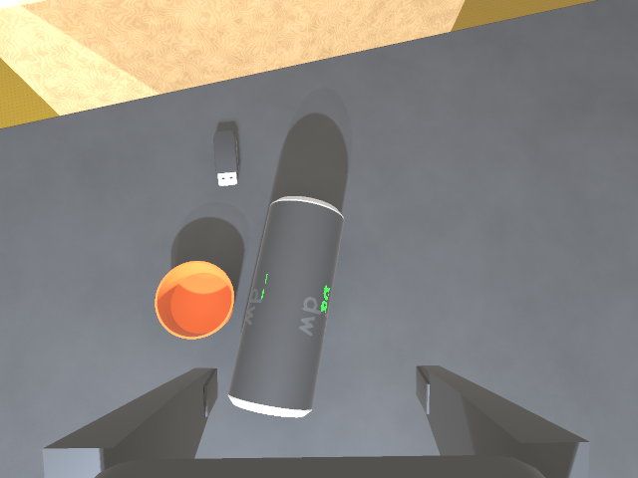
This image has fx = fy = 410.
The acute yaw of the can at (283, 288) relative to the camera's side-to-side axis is 80°.
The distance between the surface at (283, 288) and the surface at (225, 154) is 5 in.
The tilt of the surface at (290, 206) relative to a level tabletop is 23°.
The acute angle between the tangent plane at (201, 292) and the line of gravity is 90°.
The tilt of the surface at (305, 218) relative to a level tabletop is 2°.
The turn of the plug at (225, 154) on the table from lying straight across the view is 83°.
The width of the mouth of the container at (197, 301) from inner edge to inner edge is 2 in.
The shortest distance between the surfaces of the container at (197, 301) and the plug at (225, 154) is 3 in.
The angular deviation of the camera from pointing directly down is 16°.
